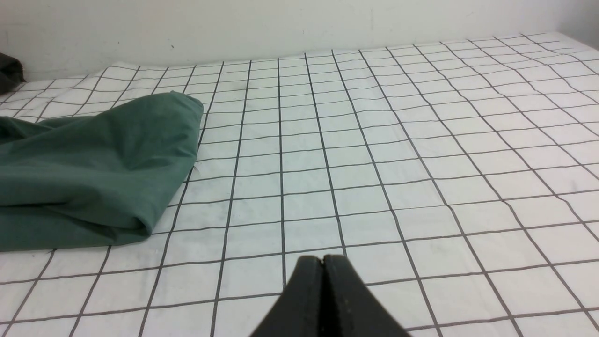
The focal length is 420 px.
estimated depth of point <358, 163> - 44.6 cm
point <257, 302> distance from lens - 29.9 cm
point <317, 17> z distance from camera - 74.2 cm
